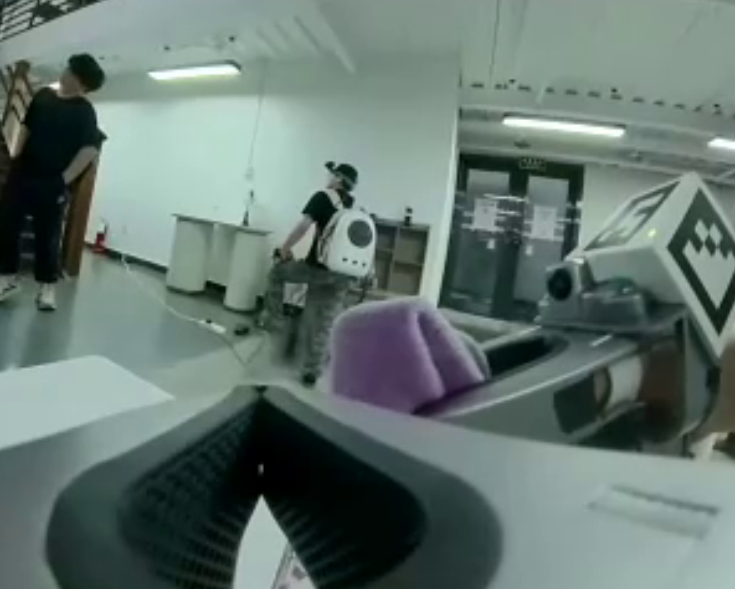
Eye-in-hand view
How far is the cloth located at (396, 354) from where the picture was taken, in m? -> about 0.15 metres
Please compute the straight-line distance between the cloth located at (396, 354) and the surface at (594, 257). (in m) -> about 0.14 metres
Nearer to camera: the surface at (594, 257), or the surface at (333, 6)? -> the surface at (594, 257)
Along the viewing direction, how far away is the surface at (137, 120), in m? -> about 3.28 metres
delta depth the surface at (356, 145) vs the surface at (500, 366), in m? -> about 2.86 metres
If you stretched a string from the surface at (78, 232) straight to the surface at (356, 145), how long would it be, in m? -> about 2.54 metres
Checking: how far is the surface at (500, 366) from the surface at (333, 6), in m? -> about 2.83 metres
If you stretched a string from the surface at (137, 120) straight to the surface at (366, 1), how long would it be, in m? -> about 2.82 metres
